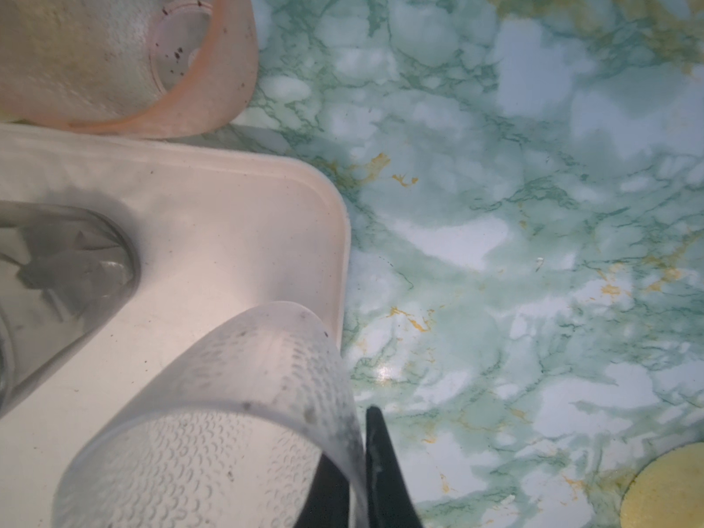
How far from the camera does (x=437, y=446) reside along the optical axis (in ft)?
0.67

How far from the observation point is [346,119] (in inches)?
5.80

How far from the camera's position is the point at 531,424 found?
0.20 meters

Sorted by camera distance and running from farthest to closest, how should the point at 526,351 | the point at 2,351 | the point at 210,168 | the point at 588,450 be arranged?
the point at 588,450, the point at 526,351, the point at 210,168, the point at 2,351

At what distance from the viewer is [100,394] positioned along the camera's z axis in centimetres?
17.2

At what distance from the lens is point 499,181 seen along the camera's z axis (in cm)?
16.1

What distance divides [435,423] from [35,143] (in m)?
0.26

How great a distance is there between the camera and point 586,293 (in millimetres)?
183

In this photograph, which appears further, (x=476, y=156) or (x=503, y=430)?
(x=503, y=430)

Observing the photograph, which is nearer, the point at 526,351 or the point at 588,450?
the point at 526,351

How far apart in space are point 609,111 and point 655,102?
2.6 centimetres

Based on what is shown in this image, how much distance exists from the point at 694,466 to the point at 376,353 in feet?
0.77

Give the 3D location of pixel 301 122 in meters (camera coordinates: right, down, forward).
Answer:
(-0.025, -0.067, 0.146)

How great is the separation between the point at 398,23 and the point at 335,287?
12.6 centimetres

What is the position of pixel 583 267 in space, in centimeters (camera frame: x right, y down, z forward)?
(13.9, 0.2, 17.8)

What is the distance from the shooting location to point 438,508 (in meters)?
0.22

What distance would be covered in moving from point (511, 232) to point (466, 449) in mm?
142

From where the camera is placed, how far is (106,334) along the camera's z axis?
163mm

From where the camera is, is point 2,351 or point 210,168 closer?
point 2,351

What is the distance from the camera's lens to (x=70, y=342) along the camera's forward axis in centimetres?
10.8

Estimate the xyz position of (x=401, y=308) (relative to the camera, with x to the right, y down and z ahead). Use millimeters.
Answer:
(30, 25, 176)

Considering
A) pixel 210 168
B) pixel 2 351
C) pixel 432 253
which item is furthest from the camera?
pixel 432 253

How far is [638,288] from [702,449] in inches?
5.30
